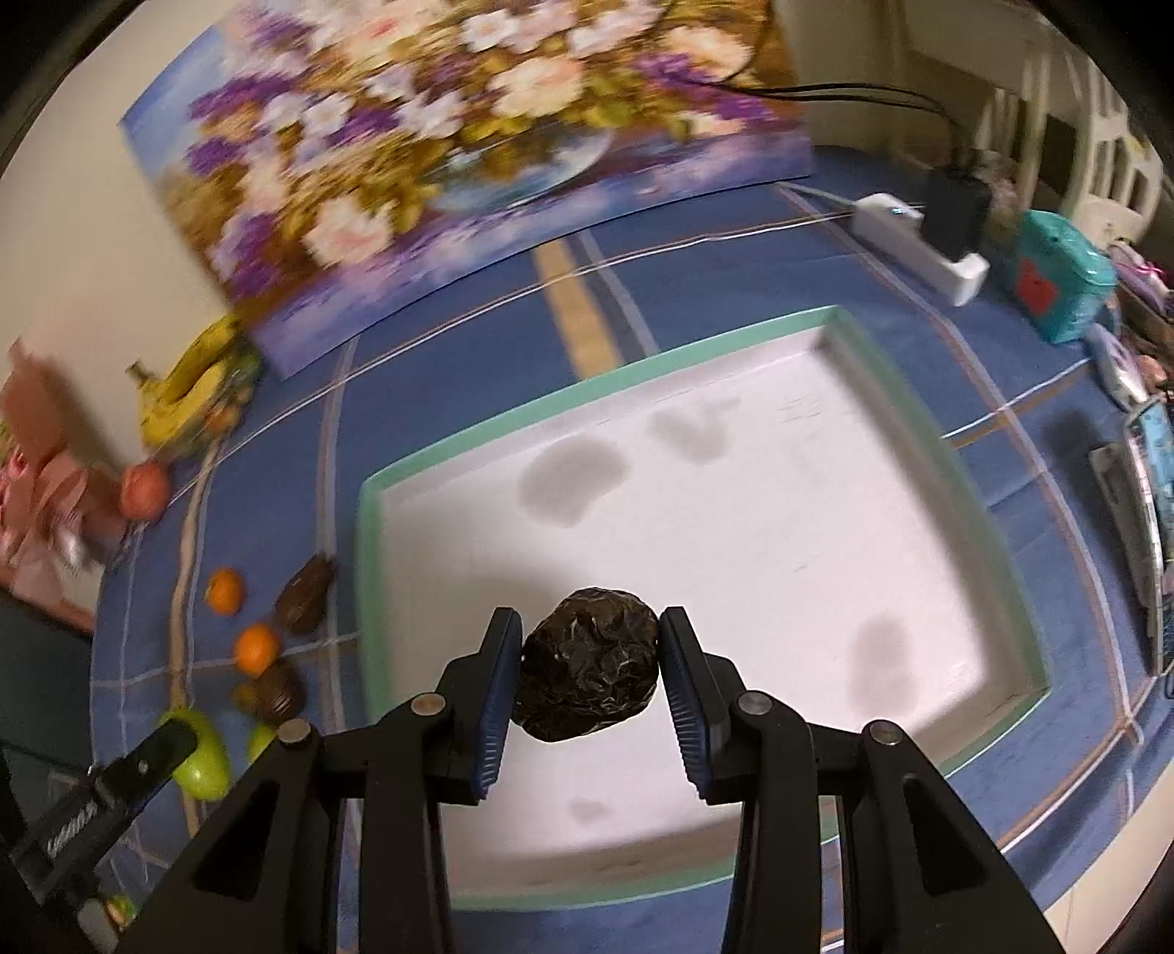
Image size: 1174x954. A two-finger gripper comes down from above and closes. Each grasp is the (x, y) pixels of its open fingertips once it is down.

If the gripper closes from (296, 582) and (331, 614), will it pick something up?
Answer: Yes

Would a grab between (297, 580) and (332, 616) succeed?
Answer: Yes

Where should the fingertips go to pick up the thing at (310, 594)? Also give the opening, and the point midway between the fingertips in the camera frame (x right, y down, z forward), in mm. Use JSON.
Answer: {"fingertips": [[285, 581], [335, 641]], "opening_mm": 73, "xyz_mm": [-176, 67, 242]}

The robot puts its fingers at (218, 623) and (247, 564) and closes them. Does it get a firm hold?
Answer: Yes

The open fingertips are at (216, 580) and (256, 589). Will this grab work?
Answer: Yes

